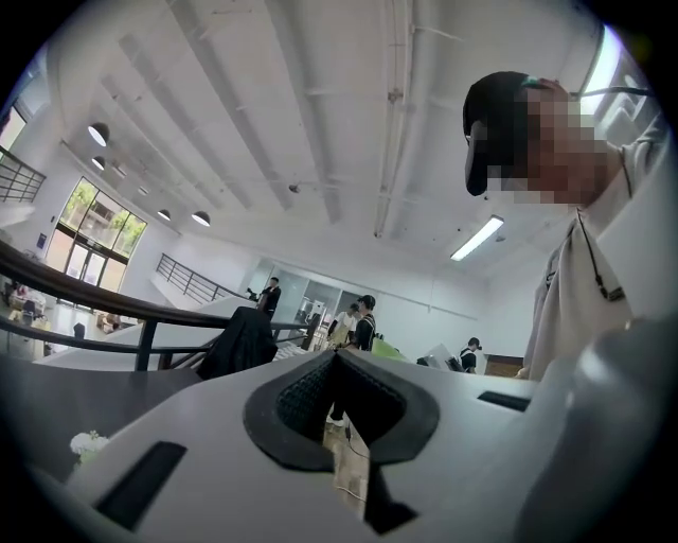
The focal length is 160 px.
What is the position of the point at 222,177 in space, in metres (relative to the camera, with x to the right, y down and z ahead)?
(-2.826, -2.326, 3.152)

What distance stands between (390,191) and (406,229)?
110.2cm

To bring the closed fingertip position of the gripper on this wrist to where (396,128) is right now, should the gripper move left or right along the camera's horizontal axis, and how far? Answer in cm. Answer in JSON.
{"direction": "right", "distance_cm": 64.0}

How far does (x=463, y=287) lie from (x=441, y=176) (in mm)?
2321

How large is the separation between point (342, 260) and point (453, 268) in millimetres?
2451

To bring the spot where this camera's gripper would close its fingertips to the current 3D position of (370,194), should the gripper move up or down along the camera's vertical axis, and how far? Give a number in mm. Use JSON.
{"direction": "up", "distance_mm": 1420}

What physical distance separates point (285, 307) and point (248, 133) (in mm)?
4540

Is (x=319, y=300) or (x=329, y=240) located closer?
(x=329, y=240)

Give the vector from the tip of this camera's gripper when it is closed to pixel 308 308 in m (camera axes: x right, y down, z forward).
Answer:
(-0.870, 1.111, 4.751)

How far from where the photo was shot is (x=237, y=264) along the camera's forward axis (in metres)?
3.960

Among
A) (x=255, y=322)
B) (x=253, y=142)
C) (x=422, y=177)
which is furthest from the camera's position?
(x=253, y=142)

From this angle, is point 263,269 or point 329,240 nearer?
point 329,240

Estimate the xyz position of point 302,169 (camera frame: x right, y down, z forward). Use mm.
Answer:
(-640, -1918, 2680)

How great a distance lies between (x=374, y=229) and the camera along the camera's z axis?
332.2 centimetres

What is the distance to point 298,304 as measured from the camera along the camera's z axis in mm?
4854

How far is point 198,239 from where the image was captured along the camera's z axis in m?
4.546

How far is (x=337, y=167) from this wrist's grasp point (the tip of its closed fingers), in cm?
289.6

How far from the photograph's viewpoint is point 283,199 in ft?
12.146

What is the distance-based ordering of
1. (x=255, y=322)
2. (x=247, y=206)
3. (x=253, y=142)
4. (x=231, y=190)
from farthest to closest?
(x=247, y=206)
(x=231, y=190)
(x=253, y=142)
(x=255, y=322)

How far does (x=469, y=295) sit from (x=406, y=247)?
171.9 centimetres

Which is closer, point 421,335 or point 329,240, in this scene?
point 421,335

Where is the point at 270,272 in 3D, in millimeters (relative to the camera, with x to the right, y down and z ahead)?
(-2182, 40, 5072)

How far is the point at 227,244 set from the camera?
4258 mm

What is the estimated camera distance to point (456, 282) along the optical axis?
289.0 centimetres

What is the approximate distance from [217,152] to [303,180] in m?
2.168

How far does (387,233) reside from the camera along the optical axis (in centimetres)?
322.0

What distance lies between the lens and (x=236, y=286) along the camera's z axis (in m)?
3.754
